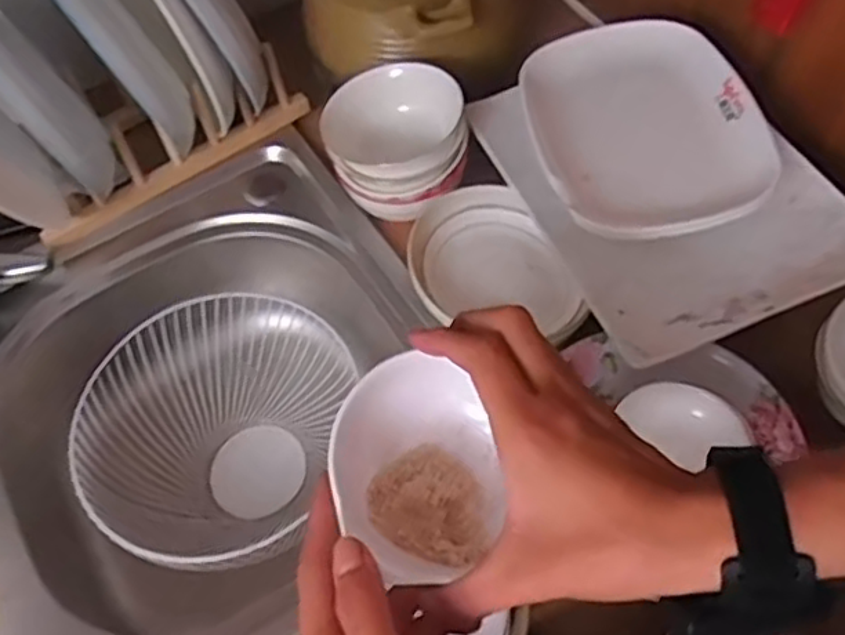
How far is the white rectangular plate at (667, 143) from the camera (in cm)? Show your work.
Opposite edges: (540, 161), (754, 98)
Physical span ~ 16.5 cm
Span in the image = sqrt((754 - 540)**2 + (161 - 98)**2) = 223 px
Focal length ~ 810 px
Distance from the camera = focal length * physical span / span in the image = 810 * 16.5 / 223 = 59.9 cm
